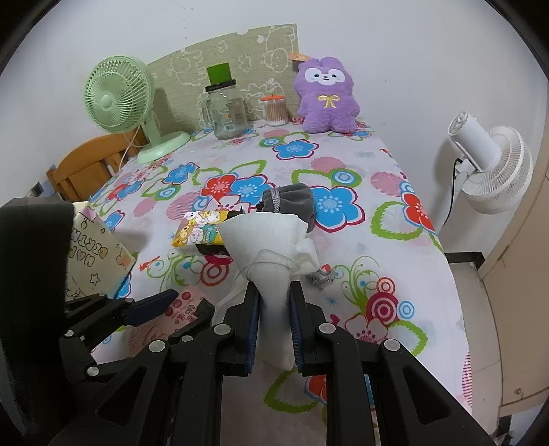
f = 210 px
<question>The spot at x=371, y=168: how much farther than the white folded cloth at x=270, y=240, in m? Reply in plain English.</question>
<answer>The spot at x=371, y=168 is 0.172 meters farther back.</answer>
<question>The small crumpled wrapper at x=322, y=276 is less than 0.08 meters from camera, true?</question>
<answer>no</answer>
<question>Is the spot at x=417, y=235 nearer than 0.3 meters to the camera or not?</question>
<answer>yes</answer>
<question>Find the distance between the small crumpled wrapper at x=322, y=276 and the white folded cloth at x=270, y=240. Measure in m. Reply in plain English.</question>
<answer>They're about 0.081 meters apart.</answer>
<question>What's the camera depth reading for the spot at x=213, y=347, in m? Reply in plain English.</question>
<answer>I'd estimate 0.066 meters.</answer>
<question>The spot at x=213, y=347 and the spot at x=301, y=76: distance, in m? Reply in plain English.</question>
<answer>Somewhere around 0.522 meters.</answer>
